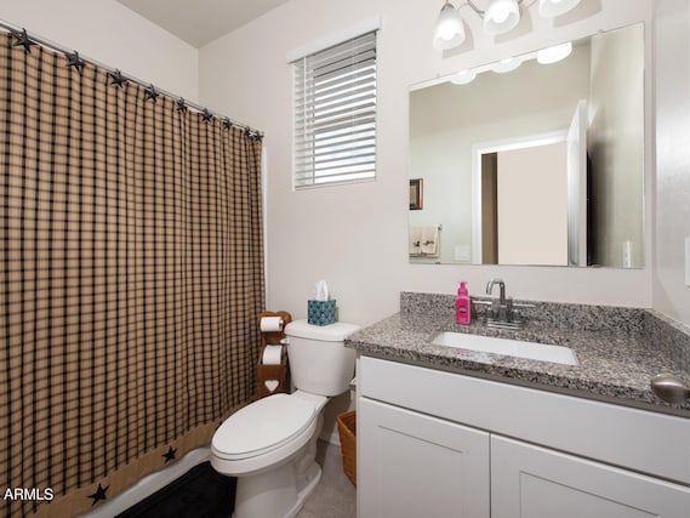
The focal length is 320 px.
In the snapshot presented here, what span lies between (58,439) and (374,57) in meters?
2.16

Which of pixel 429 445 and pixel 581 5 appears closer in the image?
pixel 429 445

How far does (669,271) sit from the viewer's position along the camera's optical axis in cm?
93

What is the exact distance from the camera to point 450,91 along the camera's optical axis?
146 centimetres

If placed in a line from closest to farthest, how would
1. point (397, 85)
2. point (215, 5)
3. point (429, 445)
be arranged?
1. point (429, 445)
2. point (397, 85)
3. point (215, 5)

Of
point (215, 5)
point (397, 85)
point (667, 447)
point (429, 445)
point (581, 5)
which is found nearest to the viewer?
point (667, 447)

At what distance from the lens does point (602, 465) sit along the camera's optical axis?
0.75 m

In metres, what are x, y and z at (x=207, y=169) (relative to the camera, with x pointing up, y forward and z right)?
(0.47, 1.71, -0.72)

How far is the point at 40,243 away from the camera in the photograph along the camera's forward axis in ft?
3.82

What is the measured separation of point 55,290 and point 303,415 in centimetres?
105

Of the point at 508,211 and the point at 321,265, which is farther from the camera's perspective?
the point at 321,265

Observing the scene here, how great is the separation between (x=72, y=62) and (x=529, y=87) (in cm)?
177

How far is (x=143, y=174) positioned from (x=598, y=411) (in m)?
1.83

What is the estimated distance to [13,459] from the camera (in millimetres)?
1093

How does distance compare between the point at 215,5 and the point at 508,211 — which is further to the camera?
the point at 215,5

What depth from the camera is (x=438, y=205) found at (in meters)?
1.50

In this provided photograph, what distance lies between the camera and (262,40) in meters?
2.08

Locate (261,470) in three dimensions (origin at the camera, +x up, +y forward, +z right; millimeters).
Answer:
(-761, 1161, -301)

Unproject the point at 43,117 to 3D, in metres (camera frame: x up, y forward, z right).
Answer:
(0.51, 1.17, -1.07)

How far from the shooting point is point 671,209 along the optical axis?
92cm

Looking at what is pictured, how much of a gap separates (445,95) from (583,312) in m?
1.09

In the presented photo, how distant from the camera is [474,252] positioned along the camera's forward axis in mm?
1415

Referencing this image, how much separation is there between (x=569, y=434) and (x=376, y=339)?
1.90ft
